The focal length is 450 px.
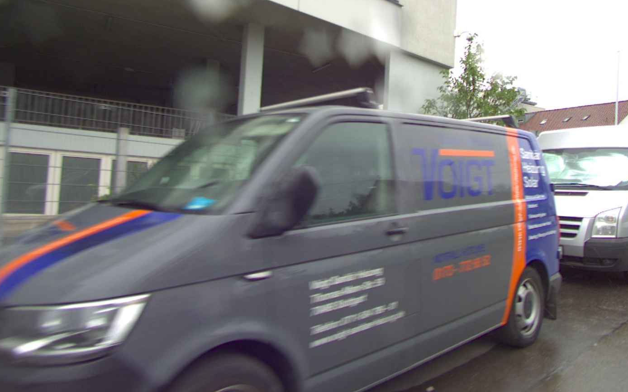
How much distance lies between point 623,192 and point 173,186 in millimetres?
5782

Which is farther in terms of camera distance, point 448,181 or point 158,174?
point 158,174

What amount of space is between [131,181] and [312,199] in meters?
1.34

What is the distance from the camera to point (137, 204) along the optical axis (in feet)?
8.13

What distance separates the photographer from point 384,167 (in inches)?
114

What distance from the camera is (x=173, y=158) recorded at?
137 inches

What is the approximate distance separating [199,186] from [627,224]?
18.6 feet

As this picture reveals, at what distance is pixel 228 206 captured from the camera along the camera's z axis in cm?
388

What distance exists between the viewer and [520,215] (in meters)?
3.82

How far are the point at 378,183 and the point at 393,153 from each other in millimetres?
217

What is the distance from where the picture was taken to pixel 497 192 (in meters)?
3.60

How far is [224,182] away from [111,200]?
1.03 m

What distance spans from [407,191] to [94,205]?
6.27ft

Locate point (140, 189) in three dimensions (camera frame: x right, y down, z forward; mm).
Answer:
(-1241, -51, 3216)

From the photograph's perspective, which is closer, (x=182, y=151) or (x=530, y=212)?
(x=182, y=151)

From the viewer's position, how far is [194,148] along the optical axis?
3.52 m

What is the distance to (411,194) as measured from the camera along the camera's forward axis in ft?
9.46

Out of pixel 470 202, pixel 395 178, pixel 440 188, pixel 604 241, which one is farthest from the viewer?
pixel 604 241

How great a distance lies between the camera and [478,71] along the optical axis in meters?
12.6

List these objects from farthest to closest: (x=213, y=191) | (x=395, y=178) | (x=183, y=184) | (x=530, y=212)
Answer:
(x=530, y=212)
(x=395, y=178)
(x=183, y=184)
(x=213, y=191)

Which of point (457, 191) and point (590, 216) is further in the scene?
point (590, 216)

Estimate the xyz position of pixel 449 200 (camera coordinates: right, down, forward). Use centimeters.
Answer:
(95, 3, 316)

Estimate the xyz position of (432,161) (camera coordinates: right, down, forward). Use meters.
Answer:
(0.82, -0.23, 3.12)
